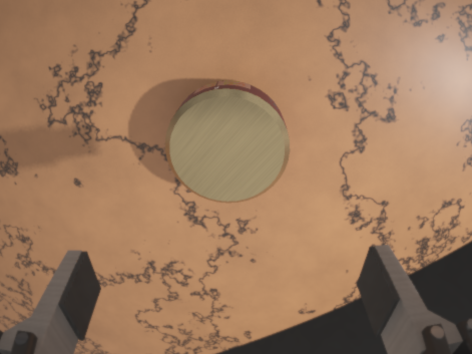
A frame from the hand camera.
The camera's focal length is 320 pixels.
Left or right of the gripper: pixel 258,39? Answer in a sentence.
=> To reach pixel 258,39, the hand has to go right.
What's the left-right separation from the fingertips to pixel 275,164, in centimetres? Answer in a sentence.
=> The side-to-side move that centers the gripper on pixel 275,164 is 3.3 cm to the right.
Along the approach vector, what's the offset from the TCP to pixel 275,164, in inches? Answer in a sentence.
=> To be level with pixel 275,164, the gripper must still advance 4.3 in.
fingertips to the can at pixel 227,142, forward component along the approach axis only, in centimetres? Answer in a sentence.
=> The approach depth from the fingertips to the can at pixel 227,142 is about 11.2 cm.
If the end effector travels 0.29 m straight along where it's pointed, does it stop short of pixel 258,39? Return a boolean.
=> false
